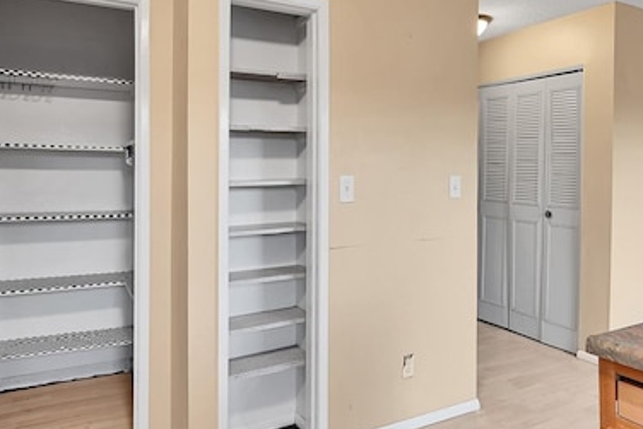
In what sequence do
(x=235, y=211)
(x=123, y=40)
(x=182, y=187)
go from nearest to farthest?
(x=182, y=187) → (x=235, y=211) → (x=123, y=40)

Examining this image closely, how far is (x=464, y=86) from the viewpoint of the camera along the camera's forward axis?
2790 mm

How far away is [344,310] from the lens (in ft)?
8.23

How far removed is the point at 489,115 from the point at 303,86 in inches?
93.8

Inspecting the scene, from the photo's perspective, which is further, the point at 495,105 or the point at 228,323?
the point at 495,105

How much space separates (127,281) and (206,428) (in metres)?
1.22

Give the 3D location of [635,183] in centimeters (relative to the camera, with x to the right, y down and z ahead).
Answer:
(221, -22, 360)

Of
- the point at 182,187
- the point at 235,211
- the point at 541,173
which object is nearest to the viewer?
the point at 182,187

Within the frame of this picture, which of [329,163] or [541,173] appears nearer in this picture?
[329,163]

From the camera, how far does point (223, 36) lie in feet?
6.92

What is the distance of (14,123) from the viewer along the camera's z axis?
300cm

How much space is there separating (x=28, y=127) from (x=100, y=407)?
1.71m

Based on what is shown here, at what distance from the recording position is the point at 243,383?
261 centimetres

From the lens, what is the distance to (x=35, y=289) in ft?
9.26

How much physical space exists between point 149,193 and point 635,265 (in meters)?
3.32

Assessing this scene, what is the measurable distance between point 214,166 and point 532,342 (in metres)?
3.12

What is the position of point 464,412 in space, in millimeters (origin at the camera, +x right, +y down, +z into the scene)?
(798, 1103, 2897)

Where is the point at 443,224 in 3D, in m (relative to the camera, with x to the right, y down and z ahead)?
(0.67, 0.05, 2.78)

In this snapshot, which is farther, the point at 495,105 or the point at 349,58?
the point at 495,105

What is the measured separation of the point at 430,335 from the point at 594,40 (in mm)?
2437

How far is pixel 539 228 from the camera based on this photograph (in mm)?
4068

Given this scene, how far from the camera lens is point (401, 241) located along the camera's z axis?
8.70 ft

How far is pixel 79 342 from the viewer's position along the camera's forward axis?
9.76ft
